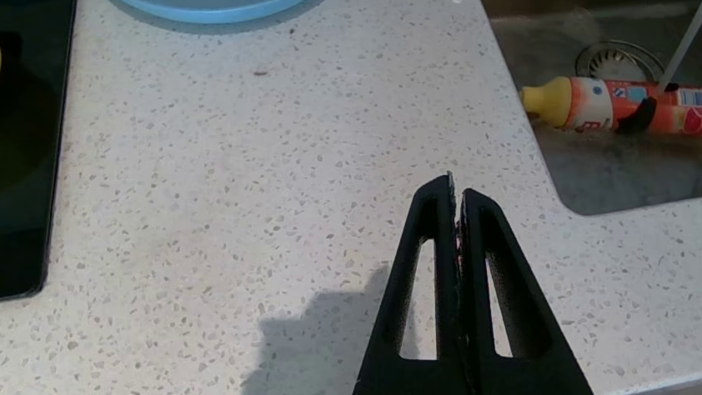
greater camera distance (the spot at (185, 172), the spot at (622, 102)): The spot at (622, 102)
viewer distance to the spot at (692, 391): 0.264 metres
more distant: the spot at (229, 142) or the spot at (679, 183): The spot at (679, 183)
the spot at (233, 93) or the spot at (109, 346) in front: The spot at (109, 346)
